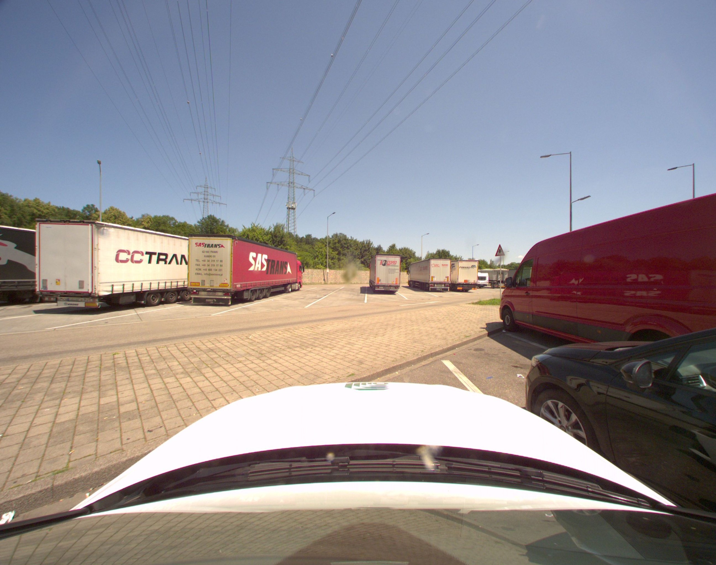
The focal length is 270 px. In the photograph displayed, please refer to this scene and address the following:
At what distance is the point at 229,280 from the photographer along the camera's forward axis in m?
14.7

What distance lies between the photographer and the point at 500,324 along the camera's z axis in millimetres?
8648

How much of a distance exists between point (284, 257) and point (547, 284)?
21372 millimetres

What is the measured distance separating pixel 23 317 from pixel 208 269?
6.88 meters

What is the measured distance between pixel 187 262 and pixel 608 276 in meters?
17.2

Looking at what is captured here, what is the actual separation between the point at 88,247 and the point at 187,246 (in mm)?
3967

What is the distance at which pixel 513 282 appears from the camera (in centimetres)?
769

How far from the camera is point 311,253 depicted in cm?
5321

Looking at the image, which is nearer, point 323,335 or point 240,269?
point 323,335

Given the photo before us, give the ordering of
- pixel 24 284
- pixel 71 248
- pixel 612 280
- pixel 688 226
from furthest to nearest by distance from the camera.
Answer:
pixel 24 284 > pixel 71 248 > pixel 612 280 > pixel 688 226

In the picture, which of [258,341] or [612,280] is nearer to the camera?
[612,280]

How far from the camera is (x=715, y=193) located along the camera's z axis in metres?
3.09

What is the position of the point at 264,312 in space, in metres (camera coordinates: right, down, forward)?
(-4.80, 1.53, 13.09)

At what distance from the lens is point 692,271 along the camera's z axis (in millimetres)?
3237

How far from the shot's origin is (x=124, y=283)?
12.8 metres

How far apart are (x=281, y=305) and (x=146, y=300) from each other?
22.7 feet

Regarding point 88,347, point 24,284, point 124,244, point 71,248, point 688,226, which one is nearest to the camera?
point 688,226

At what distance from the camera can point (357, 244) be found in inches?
2347

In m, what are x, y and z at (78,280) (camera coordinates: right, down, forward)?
(-12.22, -0.03, 11.49)

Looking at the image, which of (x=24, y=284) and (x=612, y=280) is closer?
(x=612, y=280)

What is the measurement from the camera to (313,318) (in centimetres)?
1063

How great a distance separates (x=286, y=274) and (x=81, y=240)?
1433 cm

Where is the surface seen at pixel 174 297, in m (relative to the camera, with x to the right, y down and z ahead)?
(-11.42, 1.01, 16.25)
